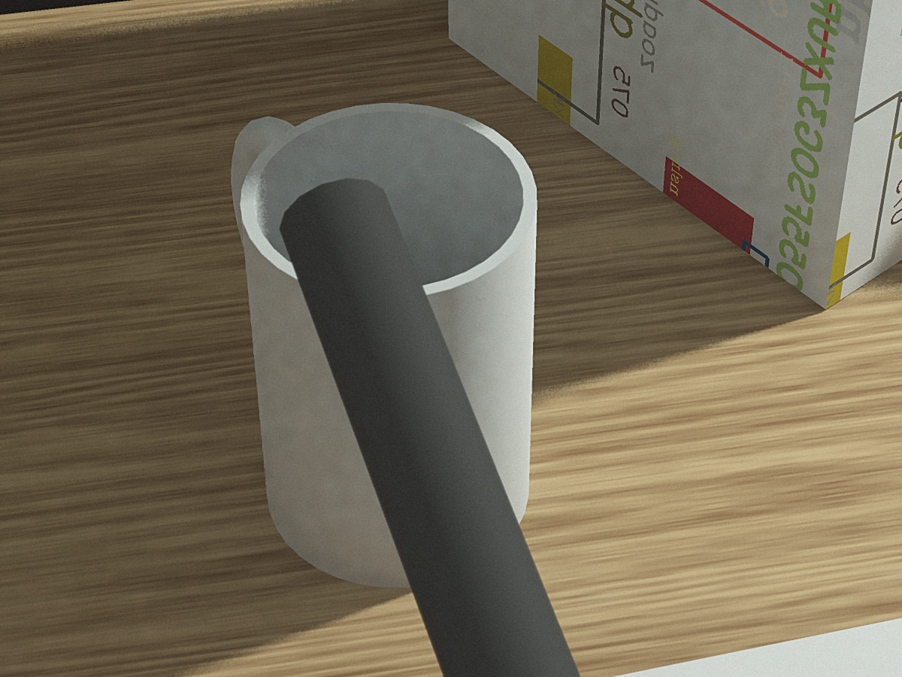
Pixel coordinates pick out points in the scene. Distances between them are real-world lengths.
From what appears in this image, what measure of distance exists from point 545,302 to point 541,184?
49 mm

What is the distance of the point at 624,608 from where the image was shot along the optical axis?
0.548m

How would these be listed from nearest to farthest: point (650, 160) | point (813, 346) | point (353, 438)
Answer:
point (353, 438)
point (813, 346)
point (650, 160)

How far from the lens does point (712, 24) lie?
1.972 ft

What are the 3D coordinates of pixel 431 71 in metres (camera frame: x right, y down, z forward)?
(-0.006, -0.081, 0.696)

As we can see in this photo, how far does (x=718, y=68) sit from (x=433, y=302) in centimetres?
15.4

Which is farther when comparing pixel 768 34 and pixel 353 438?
pixel 768 34

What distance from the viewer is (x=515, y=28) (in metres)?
0.675

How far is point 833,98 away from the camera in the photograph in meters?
0.576

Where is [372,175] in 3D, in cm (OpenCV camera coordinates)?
(-1.9, -3.9, 54.3)

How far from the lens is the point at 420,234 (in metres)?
0.556

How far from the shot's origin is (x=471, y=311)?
0.496m

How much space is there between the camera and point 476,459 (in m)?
0.401

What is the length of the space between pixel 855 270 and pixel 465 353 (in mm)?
158

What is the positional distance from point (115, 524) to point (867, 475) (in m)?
0.189

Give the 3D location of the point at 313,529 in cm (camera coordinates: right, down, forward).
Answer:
(-3.3, 4.6, 54.8)

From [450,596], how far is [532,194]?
0.479 feet

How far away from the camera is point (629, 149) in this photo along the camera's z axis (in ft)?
2.158

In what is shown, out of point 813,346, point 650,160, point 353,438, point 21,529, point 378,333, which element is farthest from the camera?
point 650,160

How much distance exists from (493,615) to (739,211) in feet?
0.890

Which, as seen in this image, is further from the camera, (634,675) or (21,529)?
(21,529)

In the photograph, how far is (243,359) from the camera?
1.997 feet
